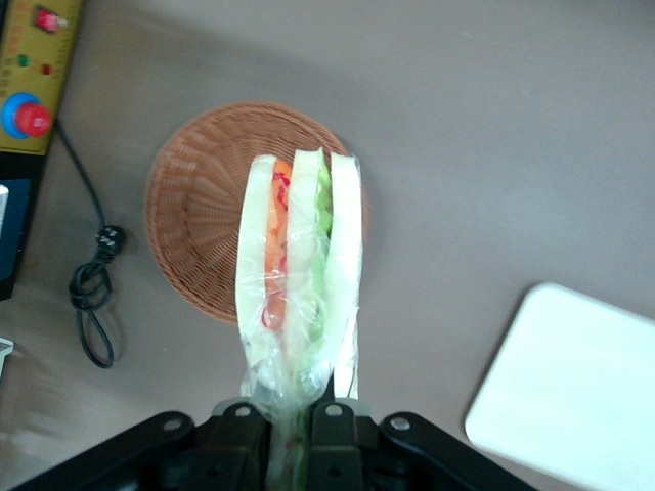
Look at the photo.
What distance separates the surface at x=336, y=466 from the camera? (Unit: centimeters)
Approximately 8.6 centimeters.

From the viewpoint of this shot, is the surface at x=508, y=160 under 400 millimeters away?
Nope.

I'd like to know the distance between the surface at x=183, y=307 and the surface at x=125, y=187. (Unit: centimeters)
About 19.4 centimeters.

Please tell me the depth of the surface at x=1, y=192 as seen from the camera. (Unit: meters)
Maybe 0.485 meters.

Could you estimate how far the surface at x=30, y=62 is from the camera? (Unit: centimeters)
It's about 48.4 centimeters away.

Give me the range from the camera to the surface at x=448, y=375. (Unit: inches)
Its depth is about 23.0 inches.

